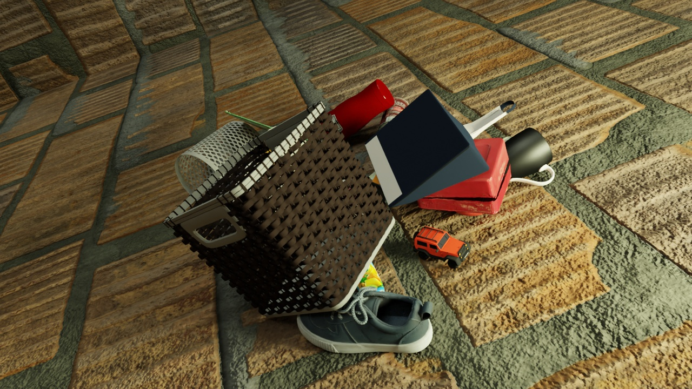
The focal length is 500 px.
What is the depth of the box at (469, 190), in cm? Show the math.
Opposite edges: (501, 138), (435, 209)
Actual span across the view ≈ 18.0 cm
Span in pixels = sqrt((501 - 435)^2 + (209 - 138)^2) = 97 px
Depth = focal length * actual span / span in pixels = 500 * 18.0 / 97 = 92.8 cm
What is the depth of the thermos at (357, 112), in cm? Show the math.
Opposite edges: (339, 124), (390, 91)
Actual span across the view ≈ 15.7 cm
Span in pixels = sqrt((390 - 339)^2 + (124 - 91)^2) = 61 px
Depth = focal length * actual span / span in pixels = 500 * 15.7 / 61 = 128.7 cm
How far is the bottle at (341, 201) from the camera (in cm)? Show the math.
Opposite edges: (341, 178), (341, 220)
Actual span across the view ≈ 9.0 cm
Span in pixels = 220 - 178 = 42 px
Depth = focal length * actual span / span in pixels = 500 * 9.0 / 42 = 107.1 cm
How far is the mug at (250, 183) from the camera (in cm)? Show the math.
Opposite edges: (233, 196), (264, 166)
Actual span across the view ≈ 10.2 cm
Span in pixels = sqrt((264 - 233)^2 + (196 - 166)^2) = 43 px
Depth = focal length * actual span / span in pixels = 500 * 10.2 / 43 = 118.6 cm
